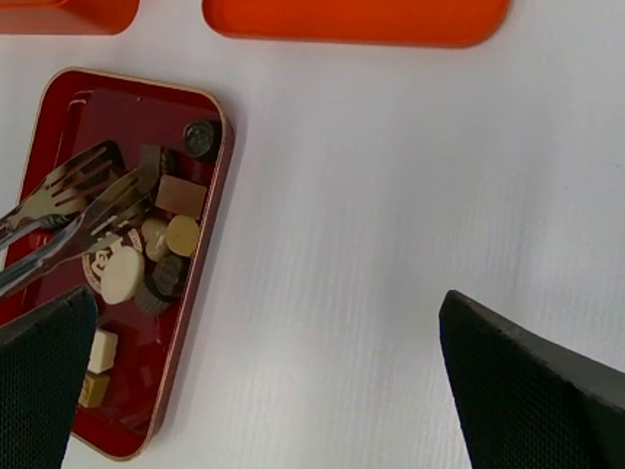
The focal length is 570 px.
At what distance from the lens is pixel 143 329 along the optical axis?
0.368 meters

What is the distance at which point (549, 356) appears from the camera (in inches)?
4.01

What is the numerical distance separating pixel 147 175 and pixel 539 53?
22.9 cm

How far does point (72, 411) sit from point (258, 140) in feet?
0.775

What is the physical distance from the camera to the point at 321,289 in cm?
32.1

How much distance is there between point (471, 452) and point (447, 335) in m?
0.029

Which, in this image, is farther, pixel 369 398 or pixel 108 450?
pixel 108 450

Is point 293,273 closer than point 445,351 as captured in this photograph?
No

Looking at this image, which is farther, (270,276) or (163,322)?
(163,322)

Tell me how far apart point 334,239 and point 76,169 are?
16.3 centimetres

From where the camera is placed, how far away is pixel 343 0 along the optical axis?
1.062 ft

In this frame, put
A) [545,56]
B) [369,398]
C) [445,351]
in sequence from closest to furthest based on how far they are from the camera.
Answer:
1. [445,351]
2. [545,56]
3. [369,398]

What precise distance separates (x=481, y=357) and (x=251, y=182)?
0.240 meters

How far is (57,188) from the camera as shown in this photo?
0.329m

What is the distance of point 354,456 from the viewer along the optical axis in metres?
0.307

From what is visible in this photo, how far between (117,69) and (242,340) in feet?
0.696

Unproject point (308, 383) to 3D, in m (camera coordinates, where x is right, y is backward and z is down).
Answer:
(-0.003, -0.321, 0.084)

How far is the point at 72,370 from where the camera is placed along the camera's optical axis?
0.129 m

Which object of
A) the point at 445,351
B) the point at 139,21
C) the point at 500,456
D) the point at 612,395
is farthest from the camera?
the point at 139,21

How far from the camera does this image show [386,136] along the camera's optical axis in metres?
0.310

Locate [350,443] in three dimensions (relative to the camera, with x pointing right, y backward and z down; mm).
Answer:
(20, -309, 113)

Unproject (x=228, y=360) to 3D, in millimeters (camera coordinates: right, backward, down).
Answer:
(-52, -343, 76)

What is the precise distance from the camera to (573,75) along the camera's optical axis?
10.80 inches
